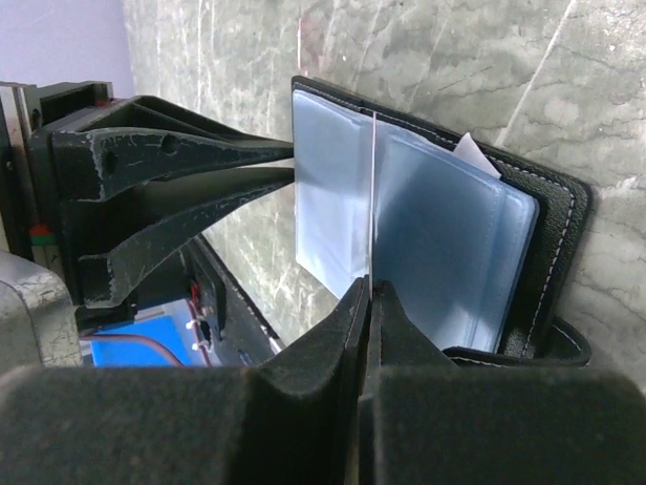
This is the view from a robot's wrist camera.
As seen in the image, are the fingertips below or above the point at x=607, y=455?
above
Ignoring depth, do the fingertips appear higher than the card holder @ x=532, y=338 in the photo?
yes
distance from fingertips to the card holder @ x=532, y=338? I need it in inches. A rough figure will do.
2
